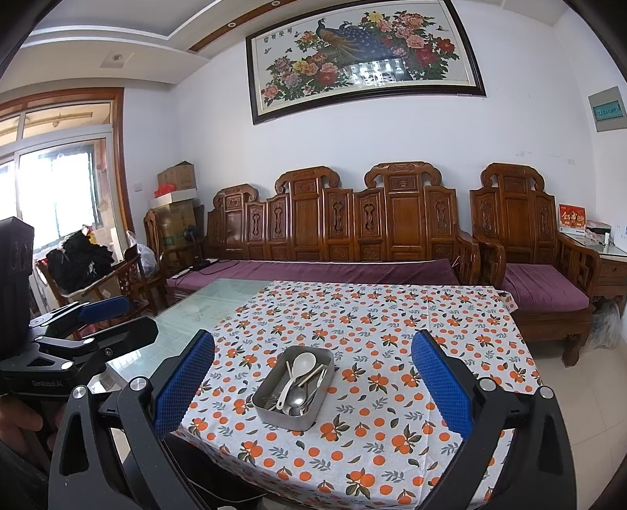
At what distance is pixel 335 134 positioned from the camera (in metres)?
1.607

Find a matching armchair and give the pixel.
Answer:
(524, 236)

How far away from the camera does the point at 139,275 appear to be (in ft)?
4.611

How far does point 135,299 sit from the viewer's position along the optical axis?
1.345 meters

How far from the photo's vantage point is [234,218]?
2078mm

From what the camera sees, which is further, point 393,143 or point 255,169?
point 255,169

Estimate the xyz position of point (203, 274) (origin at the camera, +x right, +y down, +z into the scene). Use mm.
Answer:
(-854, 147, 1745)

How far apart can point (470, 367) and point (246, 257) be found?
187.1 centimetres

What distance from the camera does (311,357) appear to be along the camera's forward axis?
21.42 inches

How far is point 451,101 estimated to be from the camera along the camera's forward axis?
1209 millimetres

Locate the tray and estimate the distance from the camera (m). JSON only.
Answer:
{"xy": [285, 416], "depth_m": 0.366}

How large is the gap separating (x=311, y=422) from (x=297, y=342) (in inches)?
11.88

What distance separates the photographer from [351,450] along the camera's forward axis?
32.1 centimetres

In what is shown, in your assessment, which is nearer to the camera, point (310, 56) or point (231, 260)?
point (310, 56)

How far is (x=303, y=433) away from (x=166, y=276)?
1.883 metres

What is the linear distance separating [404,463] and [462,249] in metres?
1.137

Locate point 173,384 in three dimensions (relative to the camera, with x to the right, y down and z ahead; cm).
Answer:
(-5.2, 4.7, 7.0)

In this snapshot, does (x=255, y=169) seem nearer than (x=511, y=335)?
No

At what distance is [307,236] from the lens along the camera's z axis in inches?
70.51
